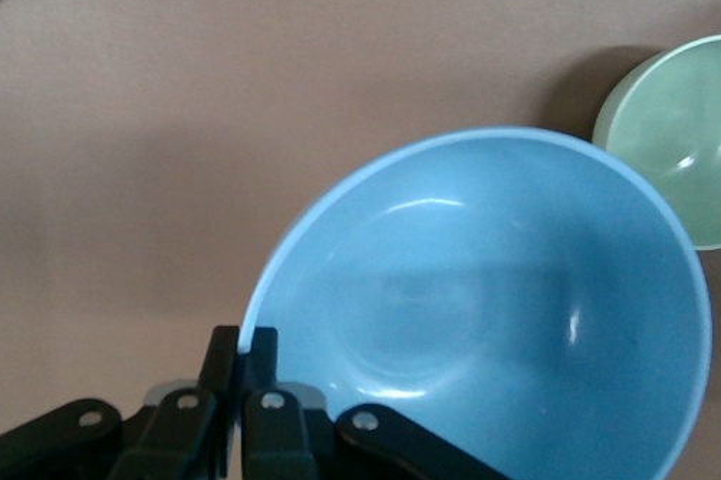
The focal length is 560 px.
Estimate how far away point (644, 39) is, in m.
0.378
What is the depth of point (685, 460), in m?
0.438
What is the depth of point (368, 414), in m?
0.111
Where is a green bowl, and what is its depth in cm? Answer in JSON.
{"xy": [665, 120], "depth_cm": 37.8}
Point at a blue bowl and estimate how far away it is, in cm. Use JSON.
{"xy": [496, 285], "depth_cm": 18.9}
